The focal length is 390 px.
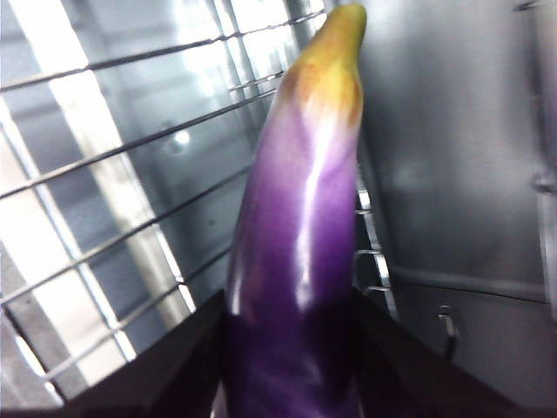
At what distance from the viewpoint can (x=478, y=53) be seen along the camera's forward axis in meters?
0.205

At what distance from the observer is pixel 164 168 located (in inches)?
8.10

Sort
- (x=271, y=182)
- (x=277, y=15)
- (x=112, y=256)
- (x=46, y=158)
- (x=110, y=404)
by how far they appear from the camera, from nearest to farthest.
(x=110, y=404) → (x=271, y=182) → (x=46, y=158) → (x=112, y=256) → (x=277, y=15)

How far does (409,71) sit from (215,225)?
0.142m

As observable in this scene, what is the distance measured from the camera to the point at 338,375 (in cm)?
9.5

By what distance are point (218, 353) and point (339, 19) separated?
0.316 ft

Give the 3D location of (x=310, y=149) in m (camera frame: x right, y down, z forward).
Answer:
(0.006, -0.014, 0.091)

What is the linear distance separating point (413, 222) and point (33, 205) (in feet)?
0.710

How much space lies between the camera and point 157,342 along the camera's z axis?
0.088 meters

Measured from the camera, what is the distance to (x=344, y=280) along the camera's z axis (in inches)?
3.82

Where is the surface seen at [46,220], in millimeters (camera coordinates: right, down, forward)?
(-101, 5, 167)

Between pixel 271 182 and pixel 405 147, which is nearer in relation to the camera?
pixel 271 182

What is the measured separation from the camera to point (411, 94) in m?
0.229

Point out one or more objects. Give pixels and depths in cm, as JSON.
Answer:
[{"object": "eggplant", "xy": [300, 252], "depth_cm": 9.1}]

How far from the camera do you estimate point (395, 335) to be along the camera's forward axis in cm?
8.9

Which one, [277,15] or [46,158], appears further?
[277,15]

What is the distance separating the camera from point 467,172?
234 mm

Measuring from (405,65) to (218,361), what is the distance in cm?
19.1
